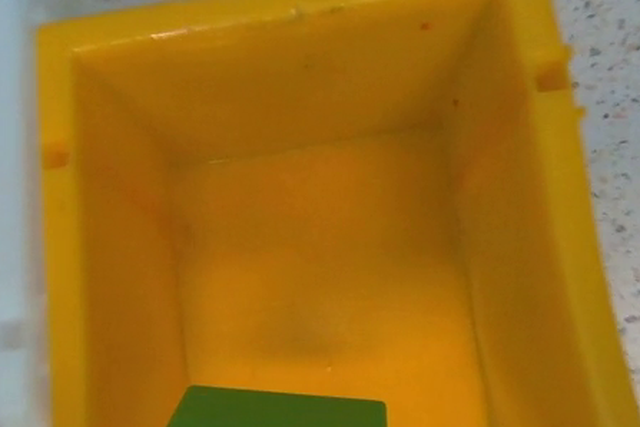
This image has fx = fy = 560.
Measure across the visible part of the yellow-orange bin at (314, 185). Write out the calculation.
Actual size ≈ 11.8 cm
Edges: (52, 365), (600, 265)
Size in pixels = sqrt((600 - 52)^2 + (365 - 265)^2) = 557 px
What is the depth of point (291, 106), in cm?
16.9
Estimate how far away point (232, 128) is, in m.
0.178
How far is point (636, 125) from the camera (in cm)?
19.2
